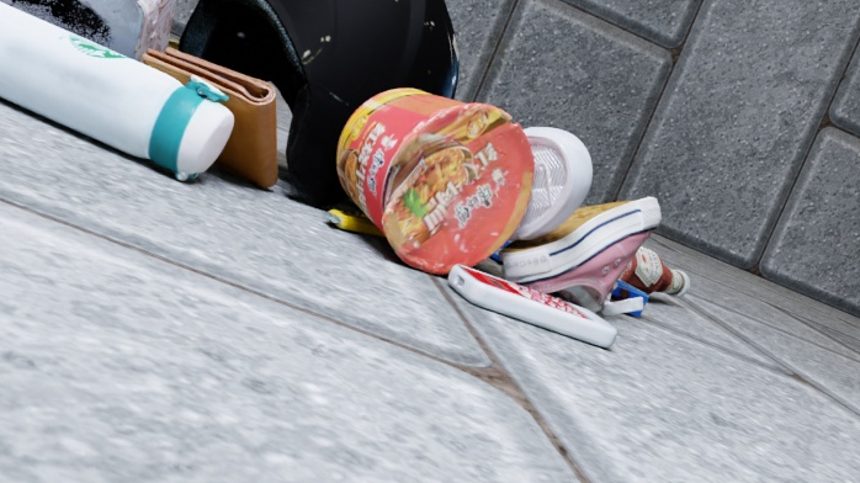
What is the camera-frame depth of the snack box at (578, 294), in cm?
113.8
